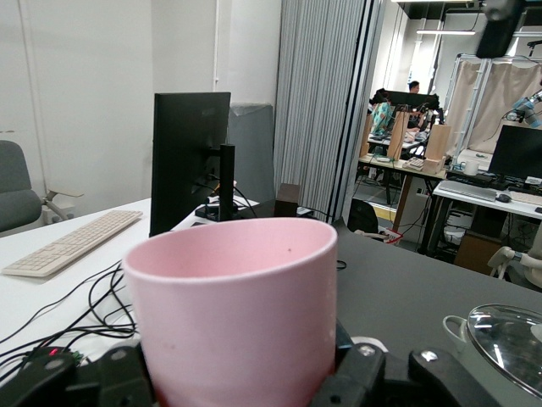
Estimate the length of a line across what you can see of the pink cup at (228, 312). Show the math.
Physical size ≈ 6.0 cm
Edge pixels: (135, 312), (335, 312)
Apparent size = 335 − 135 = 200 px
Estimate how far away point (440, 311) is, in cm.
83.8
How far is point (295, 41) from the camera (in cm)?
237.3
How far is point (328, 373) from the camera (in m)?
0.10
